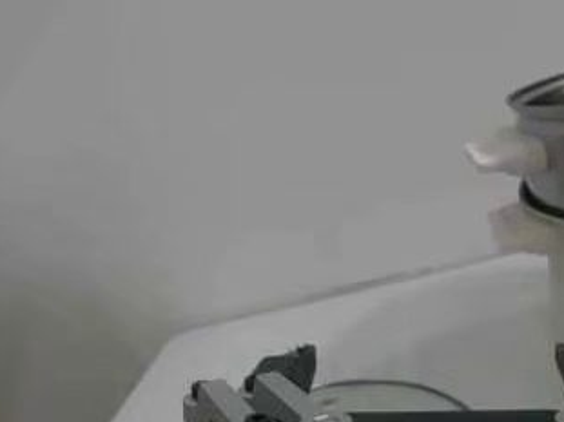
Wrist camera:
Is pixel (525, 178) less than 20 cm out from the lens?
No.
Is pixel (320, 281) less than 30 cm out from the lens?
No.
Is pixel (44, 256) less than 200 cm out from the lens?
Yes.
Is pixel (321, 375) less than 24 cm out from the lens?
No.
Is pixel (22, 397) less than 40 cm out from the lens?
No.
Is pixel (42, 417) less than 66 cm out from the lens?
No.
